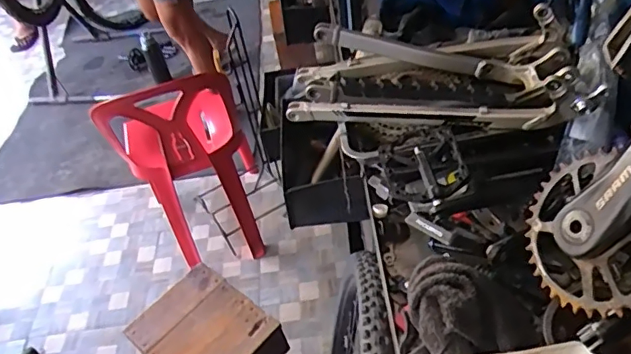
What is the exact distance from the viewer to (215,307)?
4.143 ft

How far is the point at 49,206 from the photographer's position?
219.3 centimetres

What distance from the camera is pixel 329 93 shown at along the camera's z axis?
2.472ft

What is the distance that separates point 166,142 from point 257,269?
579 mm

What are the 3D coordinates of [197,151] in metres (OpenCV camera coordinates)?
(-0.343, -0.075, 1.530)

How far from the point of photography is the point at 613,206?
401mm

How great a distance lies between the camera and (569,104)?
711 millimetres

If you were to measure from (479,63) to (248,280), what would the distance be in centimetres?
119.0

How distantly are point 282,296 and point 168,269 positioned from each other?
433 mm

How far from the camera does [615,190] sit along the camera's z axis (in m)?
0.401

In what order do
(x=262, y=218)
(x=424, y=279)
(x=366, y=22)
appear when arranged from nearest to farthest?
(x=424, y=279), (x=366, y=22), (x=262, y=218)

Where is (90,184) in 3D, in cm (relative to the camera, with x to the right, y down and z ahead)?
(-96.4, 3.3, 225.4)

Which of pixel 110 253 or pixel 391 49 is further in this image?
pixel 110 253

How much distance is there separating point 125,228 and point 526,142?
166.9cm

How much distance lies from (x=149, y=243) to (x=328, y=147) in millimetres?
1040

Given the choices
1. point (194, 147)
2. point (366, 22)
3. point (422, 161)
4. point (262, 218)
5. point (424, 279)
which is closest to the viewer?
point (424, 279)

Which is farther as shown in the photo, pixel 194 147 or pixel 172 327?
pixel 194 147

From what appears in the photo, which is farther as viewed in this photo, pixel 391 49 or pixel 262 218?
pixel 262 218

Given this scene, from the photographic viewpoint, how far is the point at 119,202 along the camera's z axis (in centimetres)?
213.4

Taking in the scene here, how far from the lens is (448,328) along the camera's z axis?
0.582 metres

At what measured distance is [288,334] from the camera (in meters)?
1.649

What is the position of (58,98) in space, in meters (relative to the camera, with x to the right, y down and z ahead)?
(-1.283, -0.394, 2.623)

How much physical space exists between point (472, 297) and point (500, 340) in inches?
2.47
